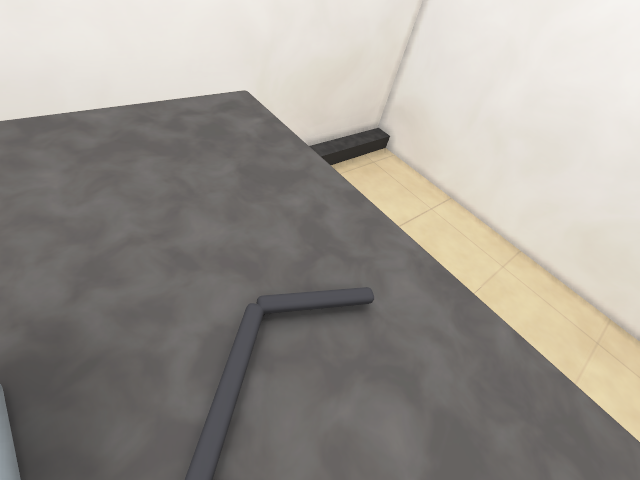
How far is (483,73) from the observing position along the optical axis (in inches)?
55.82

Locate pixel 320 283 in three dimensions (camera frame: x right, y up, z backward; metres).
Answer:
(0.001, -0.045, -0.318)

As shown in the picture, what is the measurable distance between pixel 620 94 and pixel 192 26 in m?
1.492

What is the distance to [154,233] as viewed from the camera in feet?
1.046

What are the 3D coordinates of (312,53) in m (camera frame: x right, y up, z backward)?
(-0.032, 0.794, -1.318)

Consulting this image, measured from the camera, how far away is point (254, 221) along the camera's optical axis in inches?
14.04

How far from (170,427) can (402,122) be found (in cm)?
191.8

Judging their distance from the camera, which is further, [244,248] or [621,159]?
[621,159]

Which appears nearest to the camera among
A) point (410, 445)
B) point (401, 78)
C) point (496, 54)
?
point (410, 445)

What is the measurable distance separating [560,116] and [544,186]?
0.972ft

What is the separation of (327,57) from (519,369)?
4.730ft

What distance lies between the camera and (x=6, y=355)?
224 mm

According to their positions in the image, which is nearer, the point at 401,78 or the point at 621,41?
the point at 621,41

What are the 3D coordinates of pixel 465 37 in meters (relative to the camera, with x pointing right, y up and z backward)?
(0.667, 0.929, -1.420)

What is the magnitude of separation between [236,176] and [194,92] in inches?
36.03

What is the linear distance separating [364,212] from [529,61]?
137.4 cm

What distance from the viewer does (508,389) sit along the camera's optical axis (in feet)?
0.923

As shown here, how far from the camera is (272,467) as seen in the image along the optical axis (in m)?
0.211

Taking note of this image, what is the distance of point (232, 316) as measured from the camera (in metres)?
0.276

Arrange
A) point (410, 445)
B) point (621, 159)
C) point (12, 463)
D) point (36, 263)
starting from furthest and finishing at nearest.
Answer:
1. point (621, 159)
2. point (36, 263)
3. point (410, 445)
4. point (12, 463)

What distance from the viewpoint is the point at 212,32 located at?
102.4 centimetres

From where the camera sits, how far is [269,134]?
0.483 meters
